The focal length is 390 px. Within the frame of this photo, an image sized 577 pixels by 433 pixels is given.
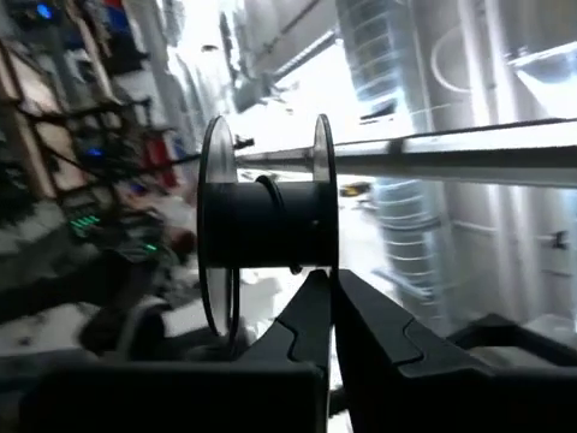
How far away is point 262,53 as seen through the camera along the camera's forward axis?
191.76 inches

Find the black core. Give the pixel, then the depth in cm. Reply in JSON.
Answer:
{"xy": [268, 223], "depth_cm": 11.9}

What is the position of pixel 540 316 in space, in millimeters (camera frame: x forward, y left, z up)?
(2190, -1436, -572)

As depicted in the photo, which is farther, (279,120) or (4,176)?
(279,120)

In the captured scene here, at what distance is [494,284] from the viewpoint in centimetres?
257.6

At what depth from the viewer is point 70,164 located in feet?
7.298

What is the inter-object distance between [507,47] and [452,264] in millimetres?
1684

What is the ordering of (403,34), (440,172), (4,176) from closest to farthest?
(440,172), (403,34), (4,176)

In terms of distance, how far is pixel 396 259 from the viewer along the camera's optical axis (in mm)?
2948

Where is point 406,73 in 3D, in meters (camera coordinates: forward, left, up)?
(2.486, -0.758, 0.911)

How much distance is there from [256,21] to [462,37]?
3.322m

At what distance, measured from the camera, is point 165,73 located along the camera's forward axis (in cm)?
516.1

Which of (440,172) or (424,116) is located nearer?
(440,172)

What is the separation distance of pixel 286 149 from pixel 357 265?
4.547ft

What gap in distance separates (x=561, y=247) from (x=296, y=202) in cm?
240.2

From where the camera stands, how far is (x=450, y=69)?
2.238 metres

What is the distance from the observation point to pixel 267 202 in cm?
12.1

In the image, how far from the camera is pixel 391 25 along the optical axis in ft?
7.957
